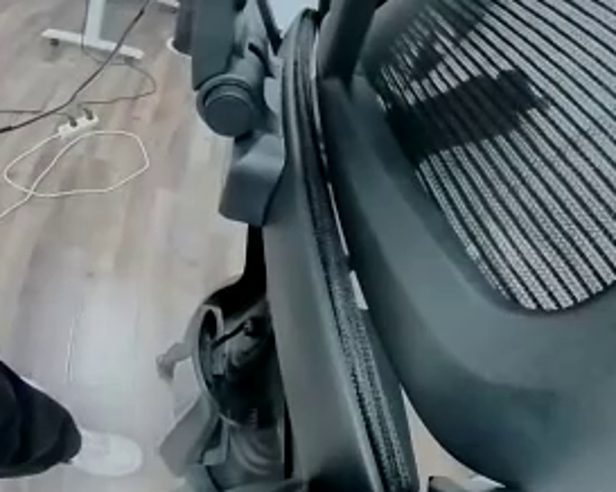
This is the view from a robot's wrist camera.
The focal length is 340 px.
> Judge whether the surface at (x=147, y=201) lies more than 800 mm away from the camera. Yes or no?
yes
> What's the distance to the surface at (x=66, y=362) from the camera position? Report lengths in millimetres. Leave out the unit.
823
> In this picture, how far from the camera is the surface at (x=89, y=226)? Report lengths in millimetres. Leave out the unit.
1081
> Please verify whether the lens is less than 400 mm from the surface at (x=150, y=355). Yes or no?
no
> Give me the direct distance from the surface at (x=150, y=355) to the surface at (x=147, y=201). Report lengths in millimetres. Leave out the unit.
572
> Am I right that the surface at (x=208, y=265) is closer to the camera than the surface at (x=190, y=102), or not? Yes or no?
yes
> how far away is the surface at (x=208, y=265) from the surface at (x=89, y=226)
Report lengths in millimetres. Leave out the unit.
419
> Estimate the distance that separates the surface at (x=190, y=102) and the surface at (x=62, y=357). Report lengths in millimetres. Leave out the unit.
1306
